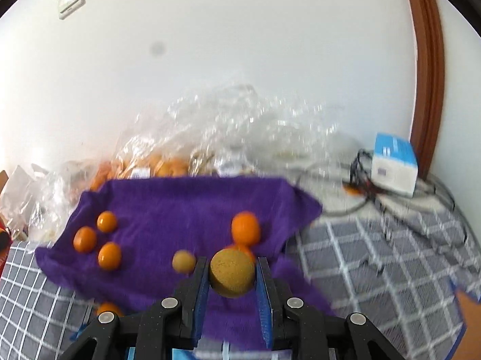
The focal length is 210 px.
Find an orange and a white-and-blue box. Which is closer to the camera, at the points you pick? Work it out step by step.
Orange: pixel (245, 228), depth ≈ 22.4 cm
White-and-blue box: pixel (393, 159), depth ≈ 26.3 cm
Depths: 22.4 < 26.3
Answer: orange
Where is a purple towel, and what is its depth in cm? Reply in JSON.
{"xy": [164, 215], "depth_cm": 30.8}
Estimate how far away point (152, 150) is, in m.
0.393
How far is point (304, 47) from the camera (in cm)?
29.5
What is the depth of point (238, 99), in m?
0.362
